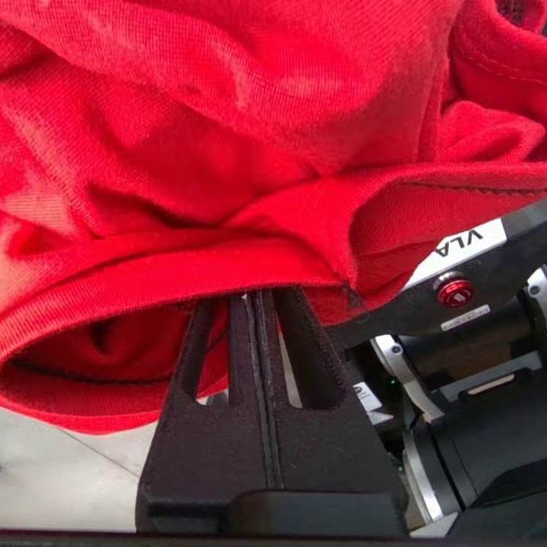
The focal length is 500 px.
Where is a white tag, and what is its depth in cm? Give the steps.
Position in the image: (480, 310)
Endpoints: (442, 327), (489, 307)
Size in pixels = sqrt((489 - 442)^2 + (327 - 307)^2) = 51 px
Real size ≈ 4.0 cm
Distance = focal length * real size / size in pixels = 500 * 4.0 / 51 = 39.2 cm
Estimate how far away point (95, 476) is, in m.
1.038
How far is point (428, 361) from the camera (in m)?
0.496
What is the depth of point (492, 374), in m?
0.514
